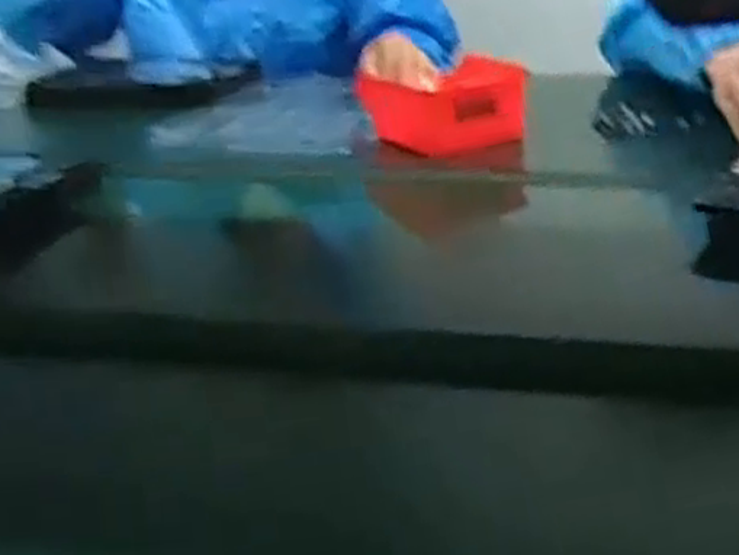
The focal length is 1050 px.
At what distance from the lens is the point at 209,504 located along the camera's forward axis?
2.675ft

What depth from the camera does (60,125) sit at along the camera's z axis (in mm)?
1304

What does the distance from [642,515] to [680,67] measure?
1.739ft

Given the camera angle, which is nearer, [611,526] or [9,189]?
[611,526]

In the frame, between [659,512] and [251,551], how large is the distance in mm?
336

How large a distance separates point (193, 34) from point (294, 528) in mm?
829

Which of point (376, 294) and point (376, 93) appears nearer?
point (376, 93)

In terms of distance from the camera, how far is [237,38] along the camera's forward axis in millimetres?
1385

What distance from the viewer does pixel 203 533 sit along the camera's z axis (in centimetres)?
81.1

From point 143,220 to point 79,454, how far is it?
2.574 ft

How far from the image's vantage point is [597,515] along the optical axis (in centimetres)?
65.3

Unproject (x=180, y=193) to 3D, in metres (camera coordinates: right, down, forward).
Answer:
(-0.264, -0.117, 1.479)

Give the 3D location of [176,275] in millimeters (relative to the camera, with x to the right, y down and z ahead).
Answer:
(-286, -3, 1566)

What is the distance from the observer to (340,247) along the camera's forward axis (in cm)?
149.7

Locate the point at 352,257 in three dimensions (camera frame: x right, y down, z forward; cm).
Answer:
(-2.5, -2.8, 148.9)

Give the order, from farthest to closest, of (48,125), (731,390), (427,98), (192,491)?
(48,125) → (427,98) → (192,491) → (731,390)

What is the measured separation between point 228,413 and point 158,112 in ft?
1.91

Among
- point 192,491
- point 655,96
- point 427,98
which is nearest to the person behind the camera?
point 192,491

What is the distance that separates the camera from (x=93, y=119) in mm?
1301

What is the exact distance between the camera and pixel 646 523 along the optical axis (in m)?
0.64

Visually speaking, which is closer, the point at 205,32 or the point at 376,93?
the point at 376,93

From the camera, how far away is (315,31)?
4.503 feet

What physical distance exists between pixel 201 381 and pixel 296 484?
0.374 feet
